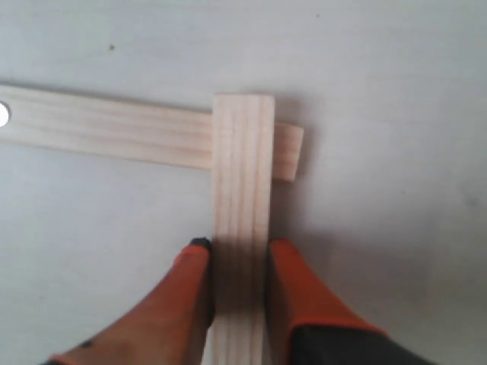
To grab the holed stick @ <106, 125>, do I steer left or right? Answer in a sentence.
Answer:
For the holed stick @ <106, 125>, it's left.
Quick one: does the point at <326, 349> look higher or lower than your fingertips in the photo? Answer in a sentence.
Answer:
The point at <326, 349> is lower in the photo.
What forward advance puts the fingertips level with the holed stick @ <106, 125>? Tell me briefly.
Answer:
Approx. 0.9 centimetres.
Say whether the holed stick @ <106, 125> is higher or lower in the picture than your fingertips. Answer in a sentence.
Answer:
In the picture, the holed stick @ <106, 125> appears higher than the fingertips.
